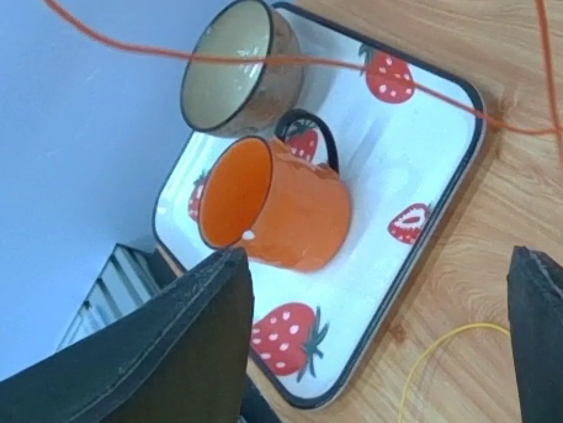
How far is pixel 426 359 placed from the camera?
0.526 metres

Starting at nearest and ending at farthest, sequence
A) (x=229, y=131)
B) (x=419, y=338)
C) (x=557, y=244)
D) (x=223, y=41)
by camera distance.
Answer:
1. (x=557, y=244)
2. (x=419, y=338)
3. (x=229, y=131)
4. (x=223, y=41)

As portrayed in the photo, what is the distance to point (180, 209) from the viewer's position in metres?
0.815

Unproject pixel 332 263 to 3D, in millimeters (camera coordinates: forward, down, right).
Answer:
(623, 40, 41)

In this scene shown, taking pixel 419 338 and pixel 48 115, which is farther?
pixel 48 115

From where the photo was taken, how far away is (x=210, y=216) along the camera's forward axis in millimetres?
625

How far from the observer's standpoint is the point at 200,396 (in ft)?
0.367

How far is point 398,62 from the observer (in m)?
0.625

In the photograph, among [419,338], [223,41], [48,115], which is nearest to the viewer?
[419,338]

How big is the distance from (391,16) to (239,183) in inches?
7.53

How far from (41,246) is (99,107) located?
162 millimetres

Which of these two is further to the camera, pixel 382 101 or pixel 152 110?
pixel 152 110

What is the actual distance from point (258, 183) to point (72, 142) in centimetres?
27.1

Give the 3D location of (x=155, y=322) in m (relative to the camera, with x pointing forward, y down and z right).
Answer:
(0.108, 0.014, -0.016)

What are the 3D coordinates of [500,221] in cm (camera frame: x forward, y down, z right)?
(51.2, 0.6, 14.5)

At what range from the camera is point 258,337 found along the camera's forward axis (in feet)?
2.170

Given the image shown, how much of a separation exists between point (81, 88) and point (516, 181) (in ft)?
1.548

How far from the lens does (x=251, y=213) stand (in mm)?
648

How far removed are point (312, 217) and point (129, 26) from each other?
329 mm

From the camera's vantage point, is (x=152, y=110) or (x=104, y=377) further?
(x=152, y=110)

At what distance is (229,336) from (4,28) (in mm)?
695

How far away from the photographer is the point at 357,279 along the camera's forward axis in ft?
1.950

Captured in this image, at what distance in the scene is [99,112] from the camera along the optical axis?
2.722 feet
